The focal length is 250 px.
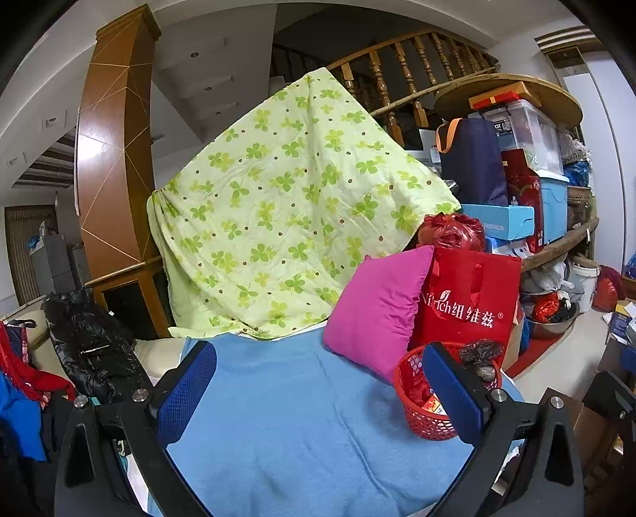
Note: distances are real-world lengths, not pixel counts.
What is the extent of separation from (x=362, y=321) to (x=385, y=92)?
1.55 metres

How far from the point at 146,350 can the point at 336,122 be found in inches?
56.91

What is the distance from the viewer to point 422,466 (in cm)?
33.9

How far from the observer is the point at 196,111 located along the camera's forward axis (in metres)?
3.06

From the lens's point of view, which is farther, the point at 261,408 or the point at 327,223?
the point at 327,223

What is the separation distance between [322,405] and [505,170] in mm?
1085

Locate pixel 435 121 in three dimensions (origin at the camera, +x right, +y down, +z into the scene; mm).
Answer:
(887, -1129, 1428)

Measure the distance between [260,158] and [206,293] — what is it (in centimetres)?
76.0

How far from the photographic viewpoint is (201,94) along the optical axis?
262.6 cm

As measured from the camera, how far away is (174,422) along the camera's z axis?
68 mm

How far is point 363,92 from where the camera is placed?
263.2cm

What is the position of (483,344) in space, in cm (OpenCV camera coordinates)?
(38.3, 16.8, 45.1)

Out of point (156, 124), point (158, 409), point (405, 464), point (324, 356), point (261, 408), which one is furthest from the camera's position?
point (156, 124)

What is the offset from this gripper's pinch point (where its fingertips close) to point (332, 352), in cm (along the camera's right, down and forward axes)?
(5.4, 24.7, 68.8)

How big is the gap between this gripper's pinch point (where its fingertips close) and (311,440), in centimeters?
49.4

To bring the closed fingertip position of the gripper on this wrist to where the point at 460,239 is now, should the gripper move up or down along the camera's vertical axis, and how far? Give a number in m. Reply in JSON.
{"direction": "up", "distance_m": 0.129}

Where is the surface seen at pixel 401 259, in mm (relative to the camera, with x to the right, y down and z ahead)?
(246, -34, 686)

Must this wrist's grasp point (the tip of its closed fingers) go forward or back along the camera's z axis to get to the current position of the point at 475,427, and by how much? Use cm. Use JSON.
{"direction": "back", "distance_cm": 7.2}

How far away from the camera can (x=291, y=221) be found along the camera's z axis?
49.49 inches

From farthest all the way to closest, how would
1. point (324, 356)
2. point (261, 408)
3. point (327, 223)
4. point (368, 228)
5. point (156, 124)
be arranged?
point (156, 124), point (327, 223), point (368, 228), point (324, 356), point (261, 408)

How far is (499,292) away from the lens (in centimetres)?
45.9

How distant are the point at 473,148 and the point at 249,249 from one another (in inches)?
44.49

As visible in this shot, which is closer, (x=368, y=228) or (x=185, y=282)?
(x=368, y=228)

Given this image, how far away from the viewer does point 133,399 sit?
0.200 ft

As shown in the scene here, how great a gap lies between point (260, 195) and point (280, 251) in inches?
12.44

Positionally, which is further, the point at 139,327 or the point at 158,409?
the point at 139,327

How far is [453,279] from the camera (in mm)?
570
